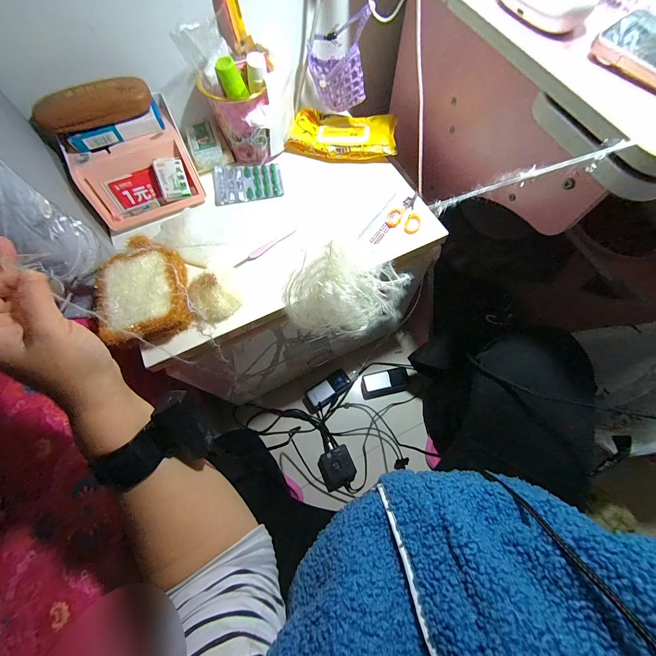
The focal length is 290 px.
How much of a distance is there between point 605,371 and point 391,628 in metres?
0.633

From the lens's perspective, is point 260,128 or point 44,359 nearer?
point 44,359

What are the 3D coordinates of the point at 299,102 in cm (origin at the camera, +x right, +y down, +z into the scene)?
(-5.7, -45.8, 58.9)

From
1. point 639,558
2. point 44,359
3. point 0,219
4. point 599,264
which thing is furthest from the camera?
point 599,264

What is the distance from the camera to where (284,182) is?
0.527 m

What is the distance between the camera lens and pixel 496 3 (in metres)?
0.306

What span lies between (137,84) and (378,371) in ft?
2.537

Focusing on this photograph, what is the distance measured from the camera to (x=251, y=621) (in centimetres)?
23.7

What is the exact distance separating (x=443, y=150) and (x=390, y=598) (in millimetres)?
613

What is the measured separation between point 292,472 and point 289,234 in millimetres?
624

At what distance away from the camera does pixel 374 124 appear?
1.794ft

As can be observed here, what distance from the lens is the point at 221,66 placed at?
0.403 meters

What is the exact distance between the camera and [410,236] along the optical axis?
1.570ft

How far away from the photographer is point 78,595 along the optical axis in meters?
0.307

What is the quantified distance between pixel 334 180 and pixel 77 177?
0.401 metres

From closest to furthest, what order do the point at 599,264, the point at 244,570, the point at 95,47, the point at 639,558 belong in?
the point at 639,558 < the point at 244,570 < the point at 95,47 < the point at 599,264

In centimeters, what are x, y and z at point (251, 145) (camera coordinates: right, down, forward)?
(-13.4, -31.8, 50.5)

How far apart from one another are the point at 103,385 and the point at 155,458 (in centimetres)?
8.3

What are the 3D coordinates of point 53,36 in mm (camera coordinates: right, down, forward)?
(-368, -391, 389)

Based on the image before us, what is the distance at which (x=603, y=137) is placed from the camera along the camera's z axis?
248mm

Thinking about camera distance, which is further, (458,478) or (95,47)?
(95,47)

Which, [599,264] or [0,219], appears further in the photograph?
[599,264]

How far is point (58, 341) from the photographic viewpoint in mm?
226
